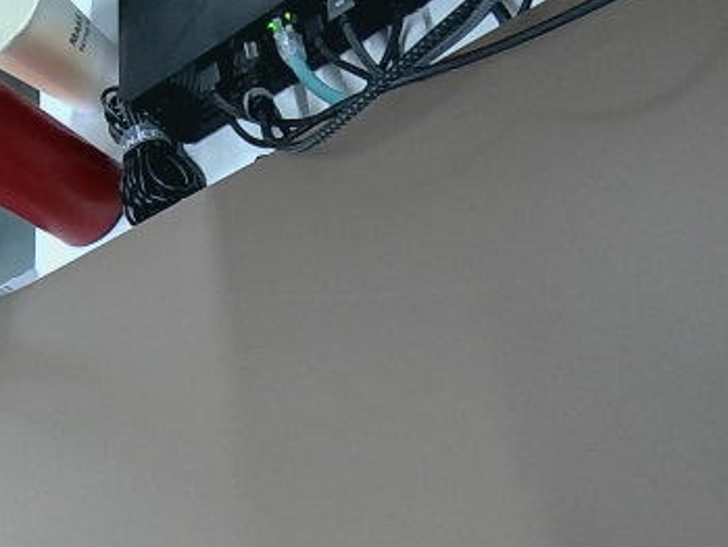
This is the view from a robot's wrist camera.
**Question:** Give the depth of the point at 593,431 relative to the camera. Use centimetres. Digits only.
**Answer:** 31.8

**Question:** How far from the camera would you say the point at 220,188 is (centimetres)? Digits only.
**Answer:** 46.6

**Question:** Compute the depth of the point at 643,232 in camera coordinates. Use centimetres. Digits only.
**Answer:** 33.8

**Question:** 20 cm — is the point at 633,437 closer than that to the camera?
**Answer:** No.

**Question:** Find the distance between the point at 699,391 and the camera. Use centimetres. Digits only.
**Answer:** 30.4

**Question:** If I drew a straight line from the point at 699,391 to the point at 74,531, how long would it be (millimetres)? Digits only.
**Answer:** 277

